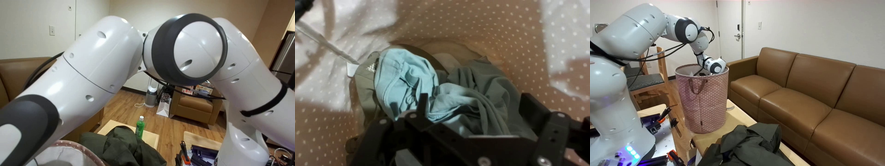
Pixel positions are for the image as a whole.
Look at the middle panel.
range to the light blue cloth at (398, 76) (mm): 221
distance the light blue cloth at (398, 76) to the strap at (324, 42) (mm): 104
measured depth of the strap at (324, 42) (mm): 218
the spot at (436, 113) camera distance (mm): 212
3D dist the spot at (347, 17) to the spot at (436, 113) (mm): 167
